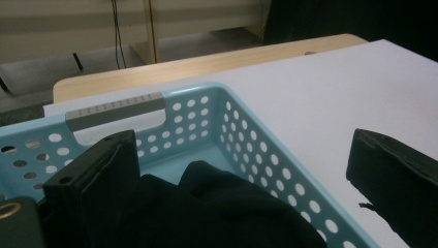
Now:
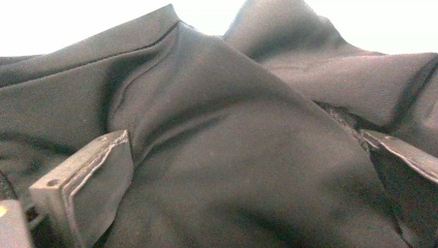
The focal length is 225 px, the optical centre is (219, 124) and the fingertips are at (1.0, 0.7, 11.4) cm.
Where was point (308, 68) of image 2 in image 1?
[227, 196]
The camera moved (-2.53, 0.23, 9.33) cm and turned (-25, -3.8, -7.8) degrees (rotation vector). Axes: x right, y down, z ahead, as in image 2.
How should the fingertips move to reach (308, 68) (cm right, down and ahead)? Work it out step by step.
In image 1: (227, 196)
Lens distortion: small
Corrected for the turn = (227, 196) rotated by (25, 3.8, 7.8) degrees = (239, 97)
Disparity in x = 239 - 308 = -69 px
Pixels from centre = 239 - 219 = 20 px
Depth = (focal length * move right - pixels from centre * move ahead) / disparity = (225 * (-2.53) - 20 * 9.33) / (-69) = (-569.25 - 186.6) / (-69) = -755.85 / (-69) = 11.0 cm
Right of the camera = (x - centre x) * depth / focal length = (308 - 219) * 11.0 / 225 = 4.4 cm
Down from the camera = (y - centre y) * depth / focal length = (68 - 124) * 11.0 / 225 = -2.7 cm
From the fingertips = (right, down, depth) - fingertips = (4.4, -2.7, 11.0) - (1.0, 0.7, 11.4) = (3.4, -3.4, -0.4) cm
Would closing now pinch that exact spot? no
